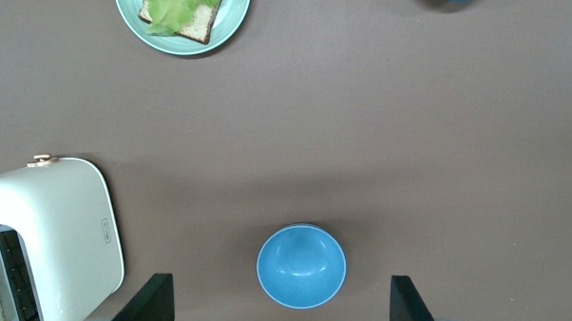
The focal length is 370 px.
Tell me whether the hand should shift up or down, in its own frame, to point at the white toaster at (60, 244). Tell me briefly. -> You'd move down.
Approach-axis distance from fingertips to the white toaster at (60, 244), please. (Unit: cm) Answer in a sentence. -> The along-axis distance from the fingertips to the white toaster at (60, 244) works out to 28 cm.
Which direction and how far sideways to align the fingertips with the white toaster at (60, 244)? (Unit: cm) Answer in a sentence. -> Measured sideways from the fingers, the position of the white toaster at (60, 244) is 30 cm left.
